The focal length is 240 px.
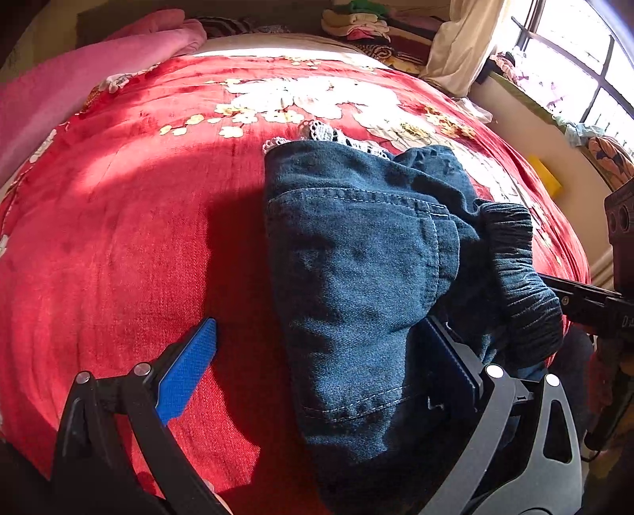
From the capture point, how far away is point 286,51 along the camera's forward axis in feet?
1.90

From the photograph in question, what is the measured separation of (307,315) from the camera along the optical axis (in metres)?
0.09

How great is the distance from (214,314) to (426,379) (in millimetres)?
101

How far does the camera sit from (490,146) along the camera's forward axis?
1.032ft

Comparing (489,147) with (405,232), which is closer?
(405,232)

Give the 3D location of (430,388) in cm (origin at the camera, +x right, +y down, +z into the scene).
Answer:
(4.8, 5.6, 8.2)

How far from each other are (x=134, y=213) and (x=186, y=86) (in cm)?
25.8

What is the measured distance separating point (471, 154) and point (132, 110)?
45.9 centimetres

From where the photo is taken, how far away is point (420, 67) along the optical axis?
48.87 inches

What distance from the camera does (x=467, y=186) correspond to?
0.17 metres

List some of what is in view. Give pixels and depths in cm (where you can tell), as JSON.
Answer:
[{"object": "window sill", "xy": [533, 106]}, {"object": "pink blanket", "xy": [79, 79]}, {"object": "red flowered blanket", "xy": [119, 237], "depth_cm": 12.0}, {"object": "blue denim pants", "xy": [356, 285], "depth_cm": 8.6}, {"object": "curtain", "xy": [463, 43]}, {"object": "elastic waistband", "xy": [519, 273], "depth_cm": 9.1}]

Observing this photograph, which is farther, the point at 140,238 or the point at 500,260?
the point at 140,238

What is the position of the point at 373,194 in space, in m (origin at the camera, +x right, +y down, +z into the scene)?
(0.027, -0.027, 0.110)

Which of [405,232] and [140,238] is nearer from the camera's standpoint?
[405,232]

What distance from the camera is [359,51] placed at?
1132 mm

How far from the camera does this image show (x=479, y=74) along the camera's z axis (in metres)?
1.14

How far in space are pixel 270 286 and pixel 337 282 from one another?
0.05m

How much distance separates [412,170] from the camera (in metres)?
0.13
